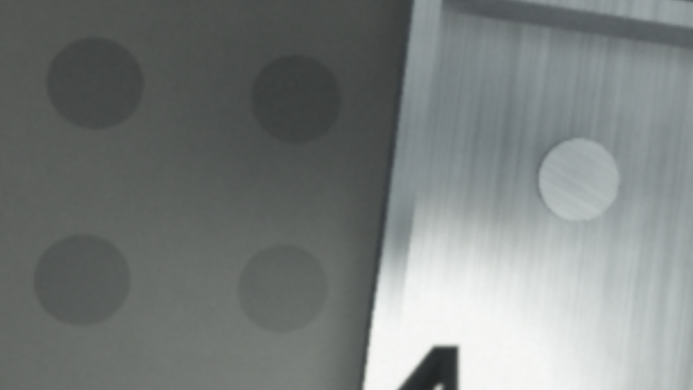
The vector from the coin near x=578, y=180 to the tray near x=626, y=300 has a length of 3.3 cm.
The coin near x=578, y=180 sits 17.0 cm from the camera.
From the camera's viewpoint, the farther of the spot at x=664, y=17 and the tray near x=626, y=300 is the tray near x=626, y=300.
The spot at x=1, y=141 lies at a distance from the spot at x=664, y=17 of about 15.0 cm.
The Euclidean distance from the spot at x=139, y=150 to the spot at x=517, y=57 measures 9.2 cm.
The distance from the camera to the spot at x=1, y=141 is 17.6 cm.
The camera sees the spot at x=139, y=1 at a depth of 17.3 cm.
